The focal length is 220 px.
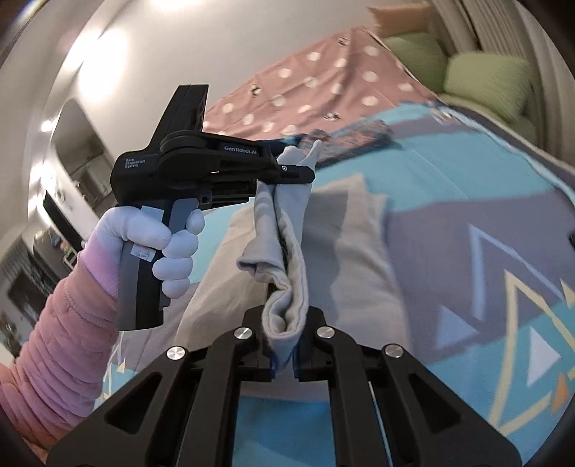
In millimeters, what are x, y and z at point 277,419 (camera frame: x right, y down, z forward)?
(-5, 141, 124)

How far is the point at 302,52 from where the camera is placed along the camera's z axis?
962 millimetres

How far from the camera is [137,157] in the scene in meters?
0.12

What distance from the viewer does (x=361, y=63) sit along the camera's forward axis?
0.84 metres

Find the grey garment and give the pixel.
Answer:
[288, 230]

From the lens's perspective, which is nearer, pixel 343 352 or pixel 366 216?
pixel 343 352

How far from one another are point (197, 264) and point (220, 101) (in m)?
1.24

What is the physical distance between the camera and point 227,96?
3.808ft

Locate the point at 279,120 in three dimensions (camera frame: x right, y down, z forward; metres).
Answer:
(-0.023, -0.577, 1.021)

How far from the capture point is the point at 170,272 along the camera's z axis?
143 millimetres

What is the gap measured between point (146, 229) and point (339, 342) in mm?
136

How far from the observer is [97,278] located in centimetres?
12.0

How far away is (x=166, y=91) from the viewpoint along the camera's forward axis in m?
1.21

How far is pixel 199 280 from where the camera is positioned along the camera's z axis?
32.4 centimetres

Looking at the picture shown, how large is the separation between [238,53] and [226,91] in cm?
27.5

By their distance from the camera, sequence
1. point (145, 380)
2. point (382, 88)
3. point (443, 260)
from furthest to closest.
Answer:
point (382, 88) → point (443, 260) → point (145, 380)

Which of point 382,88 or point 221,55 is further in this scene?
point 221,55

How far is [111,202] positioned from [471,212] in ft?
14.22
